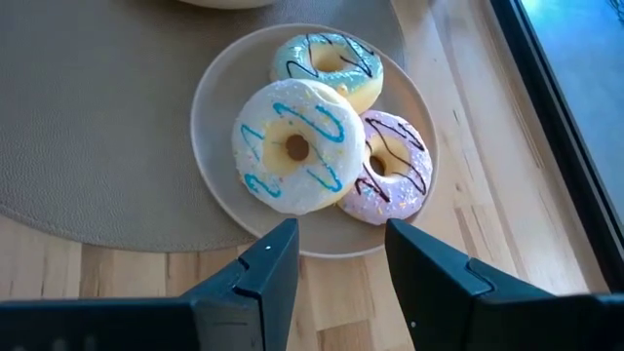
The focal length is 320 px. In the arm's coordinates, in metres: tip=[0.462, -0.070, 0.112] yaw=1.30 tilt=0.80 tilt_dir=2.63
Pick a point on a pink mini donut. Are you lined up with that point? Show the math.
Pink mini donut: pixel (386, 195)
Where the gripper would land, going straight down: (290, 270)
Error right in the picture ~ 0.057 m
Error up in the picture ~ 0.047 m
Picture right, in the arm's axes = (cos(yaw), sin(yaw)) = (cos(1.30), sin(1.30)) = (0.267, 0.964)
Picture up, in the arm's axes = (-sin(yaw), cos(yaw)) = (-0.964, 0.267)
Move = error right * picture right + error up * picture up = 0.057 * (0.267, 0.964) + 0.047 * (-0.964, 0.267) = (-0.030, 0.067) m
New position = tip + move = (0.462, -0.070) + (-0.030, 0.067) = (0.432, -0.003) m
Distance to move = sqrt((-0.030)**2 + 0.067**2) = 0.073 m
Lined up (within 0.02 m)? 0.073 >= 0.02, so no
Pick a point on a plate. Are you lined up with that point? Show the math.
Plate: pixel (336, 237)
Where the gripper would land, going straight down: (290, 270)
Error right in the picture ~ 0.028 m
Error up in the picture ~ 0.021 m
Picture right, in the arm's axes = (cos(yaw), sin(yaw)) = (cos(1.30), sin(1.30)) = (0.267, 0.964)
Picture up, in the arm's axes = (-sin(yaw), cos(yaw)) = (-0.964, 0.267)
Move = error right * picture right + error up * picture up = 0.028 * (0.267, 0.964) + 0.021 * (-0.964, 0.267) = (-0.013, 0.033) m
New position = tip + move = (0.462, -0.070) + (-0.013, 0.033) = (0.449, -0.037) m
Distance to move = sqrt((-0.013)**2 + 0.033**2) = 0.035 m
Lined up (within 0.02 m)? 0.035 >= 0.02, so no
